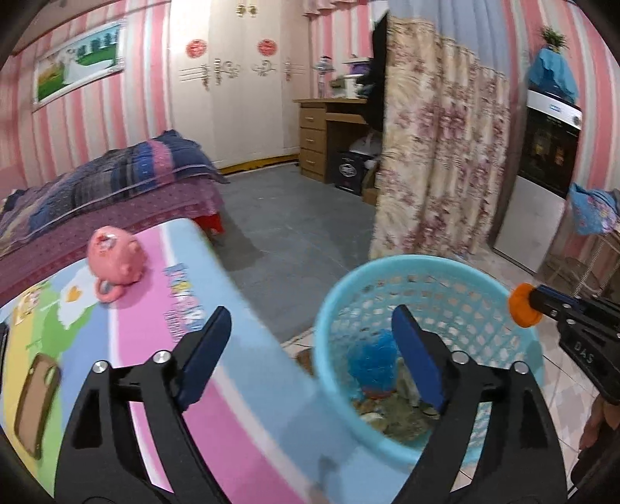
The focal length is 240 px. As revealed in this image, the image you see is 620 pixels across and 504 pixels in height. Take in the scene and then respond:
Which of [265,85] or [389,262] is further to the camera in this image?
[265,85]

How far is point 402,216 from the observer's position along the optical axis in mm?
677

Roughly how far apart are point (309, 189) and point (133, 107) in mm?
2269

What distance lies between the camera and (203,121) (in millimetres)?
1915

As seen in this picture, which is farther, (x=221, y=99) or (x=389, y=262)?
(x=221, y=99)

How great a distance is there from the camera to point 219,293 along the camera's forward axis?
26.1 cm

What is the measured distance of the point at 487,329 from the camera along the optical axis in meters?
0.24

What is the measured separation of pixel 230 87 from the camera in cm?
188.8

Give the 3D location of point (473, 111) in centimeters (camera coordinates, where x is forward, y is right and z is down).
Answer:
(59.5, 57.7, -47.6)

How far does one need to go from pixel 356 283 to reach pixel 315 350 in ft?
0.33

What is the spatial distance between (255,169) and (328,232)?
58.86 inches

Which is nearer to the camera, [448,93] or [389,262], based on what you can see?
[389,262]

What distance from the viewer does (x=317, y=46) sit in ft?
6.68

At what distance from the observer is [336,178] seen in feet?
6.28

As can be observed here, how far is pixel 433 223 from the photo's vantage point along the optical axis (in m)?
0.77

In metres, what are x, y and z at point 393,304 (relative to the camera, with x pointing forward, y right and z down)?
(0.311, 0.116, 0.080)

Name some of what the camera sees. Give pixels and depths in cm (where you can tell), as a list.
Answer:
- bed [97,186]
- colourful cartoon cloth [155,349]
- light blue plastic waste basket [329,310]: 22.0 cm
- blue scrubby ball [372,357]
- brown phone case [35,403]
- desk [326,132]: 176.0 cm

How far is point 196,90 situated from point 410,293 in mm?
2408
